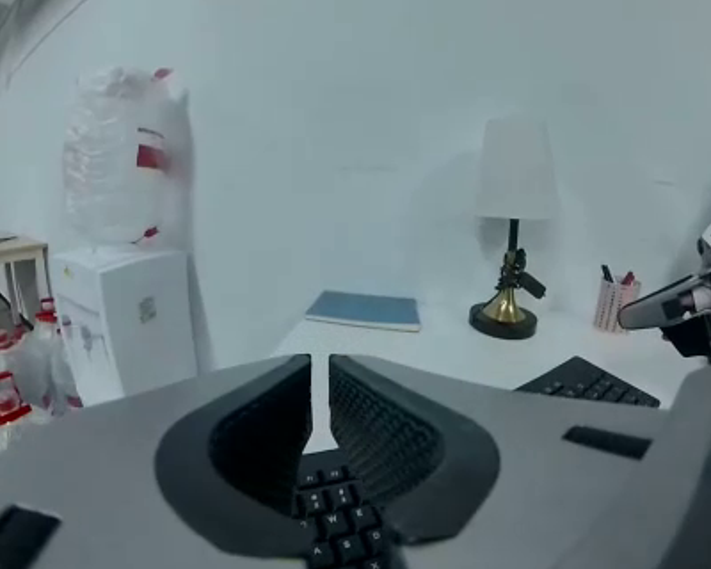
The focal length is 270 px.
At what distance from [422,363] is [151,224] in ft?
2.372

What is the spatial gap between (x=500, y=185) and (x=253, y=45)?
70.0cm

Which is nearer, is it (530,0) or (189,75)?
(530,0)

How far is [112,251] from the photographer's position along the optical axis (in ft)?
1.683

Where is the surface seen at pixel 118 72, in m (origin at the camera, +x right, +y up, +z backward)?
(-0.581, 0.483, -0.372)

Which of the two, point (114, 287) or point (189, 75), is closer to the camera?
point (114, 287)

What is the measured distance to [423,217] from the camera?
1.854 ft

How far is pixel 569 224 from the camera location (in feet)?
1.670

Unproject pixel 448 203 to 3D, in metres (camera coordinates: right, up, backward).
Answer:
(0.204, 0.168, -0.546)

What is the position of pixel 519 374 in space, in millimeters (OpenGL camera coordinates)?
(231, -135, -360)

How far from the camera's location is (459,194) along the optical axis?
0.537m

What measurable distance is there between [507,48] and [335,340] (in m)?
0.708

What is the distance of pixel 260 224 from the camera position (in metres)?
0.640

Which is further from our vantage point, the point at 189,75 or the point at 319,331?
the point at 189,75

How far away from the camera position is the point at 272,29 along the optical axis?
476 millimetres

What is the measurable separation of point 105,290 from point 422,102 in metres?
0.806

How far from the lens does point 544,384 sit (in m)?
0.289

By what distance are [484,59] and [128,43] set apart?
123.5cm

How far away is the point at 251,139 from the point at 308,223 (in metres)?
0.267

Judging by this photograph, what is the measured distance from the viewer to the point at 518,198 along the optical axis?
0.382 metres

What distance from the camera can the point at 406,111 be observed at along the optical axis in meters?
0.500
